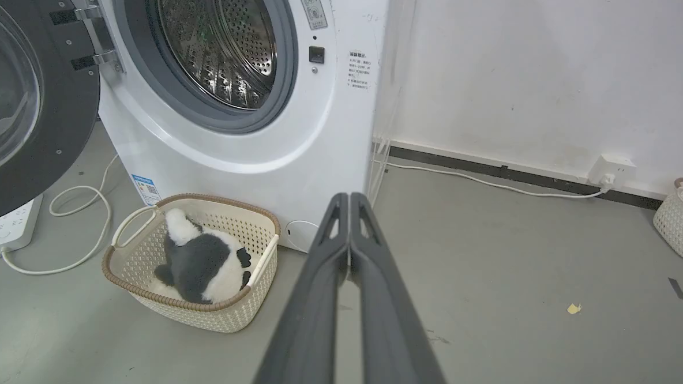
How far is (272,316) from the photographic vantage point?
1.935 ft

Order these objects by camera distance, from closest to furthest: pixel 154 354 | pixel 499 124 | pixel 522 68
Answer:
pixel 154 354 < pixel 522 68 < pixel 499 124

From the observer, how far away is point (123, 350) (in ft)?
1.718

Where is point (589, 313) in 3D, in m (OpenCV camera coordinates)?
(0.563, 0.277, 0.623)

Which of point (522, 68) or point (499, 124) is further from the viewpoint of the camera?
point (499, 124)

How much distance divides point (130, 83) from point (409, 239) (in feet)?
2.385

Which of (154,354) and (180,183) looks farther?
(180,183)

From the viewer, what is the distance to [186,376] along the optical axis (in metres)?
0.500

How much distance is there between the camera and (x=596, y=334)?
58.8cm

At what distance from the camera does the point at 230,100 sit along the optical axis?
557 mm

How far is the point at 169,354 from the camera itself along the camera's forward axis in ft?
1.722

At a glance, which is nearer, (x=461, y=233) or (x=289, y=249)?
(x=289, y=249)

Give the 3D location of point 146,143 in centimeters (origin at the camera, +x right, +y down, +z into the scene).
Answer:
(-42.4, -10.6, 60.5)

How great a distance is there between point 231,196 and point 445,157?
2.329ft

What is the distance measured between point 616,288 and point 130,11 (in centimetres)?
119.2

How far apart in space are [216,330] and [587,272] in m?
0.885

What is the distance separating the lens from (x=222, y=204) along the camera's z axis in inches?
24.82

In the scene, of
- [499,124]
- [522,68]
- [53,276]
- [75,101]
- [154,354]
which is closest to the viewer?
[75,101]

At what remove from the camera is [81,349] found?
1.705ft

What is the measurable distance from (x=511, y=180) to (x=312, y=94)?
82.2 cm

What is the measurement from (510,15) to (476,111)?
26.3 cm

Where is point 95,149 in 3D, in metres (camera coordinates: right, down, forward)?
(-0.923, -0.161, 1.027)

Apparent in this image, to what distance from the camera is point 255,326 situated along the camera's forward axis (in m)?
0.574
